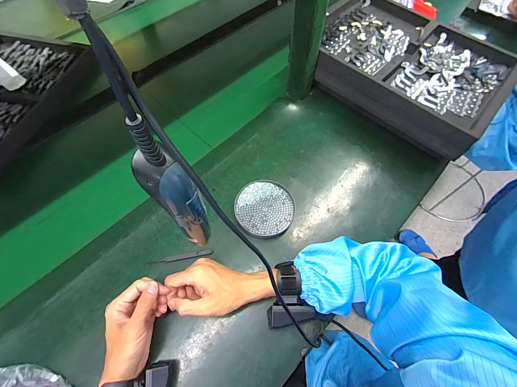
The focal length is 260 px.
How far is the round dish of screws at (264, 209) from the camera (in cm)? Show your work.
Edge pixels: (233, 208), (295, 208)
Real size across the view: about 11.6 cm
Size in the image = 295 - 233 = 62 px
Distance from the camera = focal length * real size / size in the image = 260 * 11.6 / 62 = 48.6 cm
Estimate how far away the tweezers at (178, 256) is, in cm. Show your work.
Edge pixels: (150, 263), (213, 251)
Real size across the view: about 11.1 cm
Size in the image = sqrt((213 - 150)^2 + (263 - 251)^2) = 64 px
Distance from the camera = focal length * real size / size in the image = 260 * 11.1 / 64 = 45.1 cm
